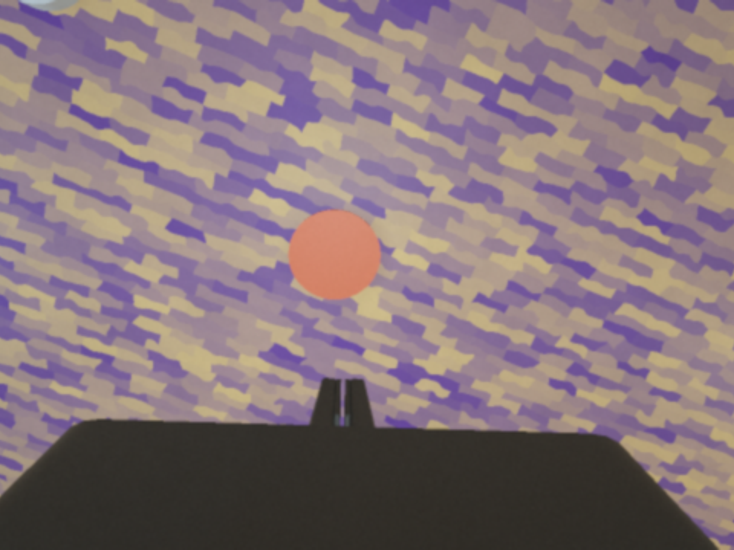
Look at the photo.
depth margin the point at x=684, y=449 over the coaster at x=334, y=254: 9.8 cm
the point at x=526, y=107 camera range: 38.7 cm
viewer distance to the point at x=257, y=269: 41.3 cm
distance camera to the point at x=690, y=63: 38.7 cm
